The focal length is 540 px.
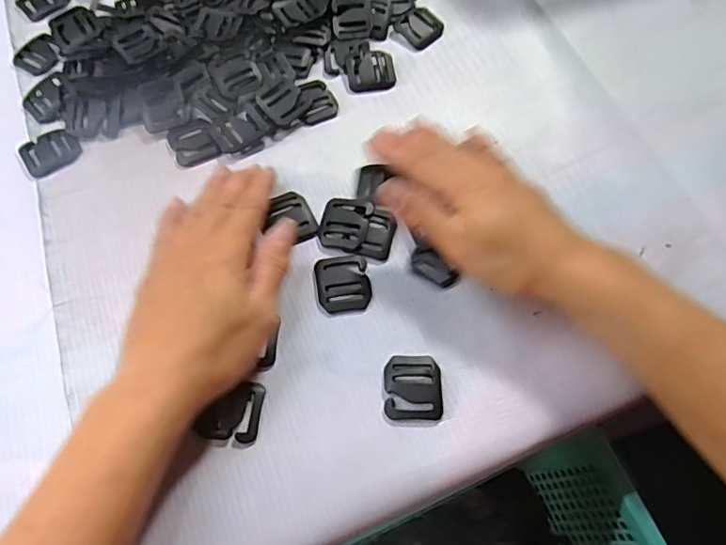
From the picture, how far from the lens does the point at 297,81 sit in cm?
38.2

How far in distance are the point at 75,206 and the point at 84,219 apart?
0.012 meters

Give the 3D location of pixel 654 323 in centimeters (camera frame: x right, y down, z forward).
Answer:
(13.7, 2.4, 25.2)

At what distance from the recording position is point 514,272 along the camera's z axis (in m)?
0.274

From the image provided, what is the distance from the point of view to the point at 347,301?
311 mm

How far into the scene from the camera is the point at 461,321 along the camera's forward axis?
12.13 inches

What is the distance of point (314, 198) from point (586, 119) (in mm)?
200

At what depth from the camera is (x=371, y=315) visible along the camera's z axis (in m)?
0.309

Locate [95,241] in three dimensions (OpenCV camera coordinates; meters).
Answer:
(-0.163, -0.019, 0.327)

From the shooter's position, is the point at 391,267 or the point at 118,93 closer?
the point at 391,267

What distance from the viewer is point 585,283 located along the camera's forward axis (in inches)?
10.33

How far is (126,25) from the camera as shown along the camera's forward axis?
0.393m

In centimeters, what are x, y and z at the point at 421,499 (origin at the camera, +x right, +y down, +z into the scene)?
(2.9, 11.3, 26.8)

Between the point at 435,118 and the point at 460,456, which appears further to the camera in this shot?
the point at 435,118

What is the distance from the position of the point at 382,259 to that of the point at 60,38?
0.296m

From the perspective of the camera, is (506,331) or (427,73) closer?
(506,331)

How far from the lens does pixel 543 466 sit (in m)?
0.410

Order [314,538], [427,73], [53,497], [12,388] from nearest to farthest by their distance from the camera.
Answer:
[53,497] → [314,538] → [12,388] → [427,73]

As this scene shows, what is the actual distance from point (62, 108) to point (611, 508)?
17.98 inches

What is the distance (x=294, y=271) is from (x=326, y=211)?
0.044m

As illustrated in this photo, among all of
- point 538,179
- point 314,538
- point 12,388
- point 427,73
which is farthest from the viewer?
point 427,73

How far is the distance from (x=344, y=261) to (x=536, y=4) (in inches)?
10.84

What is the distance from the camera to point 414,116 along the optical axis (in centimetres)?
37.2
